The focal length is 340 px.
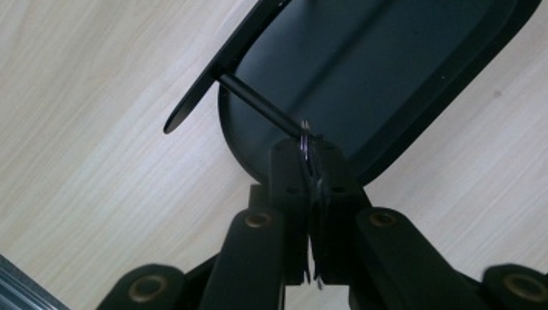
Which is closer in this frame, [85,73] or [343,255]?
[343,255]

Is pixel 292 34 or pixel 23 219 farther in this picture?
pixel 23 219

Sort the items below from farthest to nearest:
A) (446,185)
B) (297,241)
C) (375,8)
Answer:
1. (446,185)
2. (375,8)
3. (297,241)

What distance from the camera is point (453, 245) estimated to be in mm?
305

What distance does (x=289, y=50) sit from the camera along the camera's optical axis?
0.277 m

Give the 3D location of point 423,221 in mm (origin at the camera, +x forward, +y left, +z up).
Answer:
(301, -134, -59)

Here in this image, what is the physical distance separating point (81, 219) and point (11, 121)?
0.105 m

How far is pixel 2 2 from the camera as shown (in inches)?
10.66

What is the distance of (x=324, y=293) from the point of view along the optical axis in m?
0.314

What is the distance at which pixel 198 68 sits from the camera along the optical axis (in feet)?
0.921

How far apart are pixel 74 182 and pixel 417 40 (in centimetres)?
32.1

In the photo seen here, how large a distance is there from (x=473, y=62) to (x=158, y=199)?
295mm

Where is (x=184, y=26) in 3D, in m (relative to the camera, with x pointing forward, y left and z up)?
(0.275, 0.075, 0.107)

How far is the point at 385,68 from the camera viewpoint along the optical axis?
11.00 inches

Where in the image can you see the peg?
[260,105]

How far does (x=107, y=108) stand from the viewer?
0.286m

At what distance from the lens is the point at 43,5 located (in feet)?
0.890

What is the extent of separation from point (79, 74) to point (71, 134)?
0.053 meters

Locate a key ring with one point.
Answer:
(306, 145)
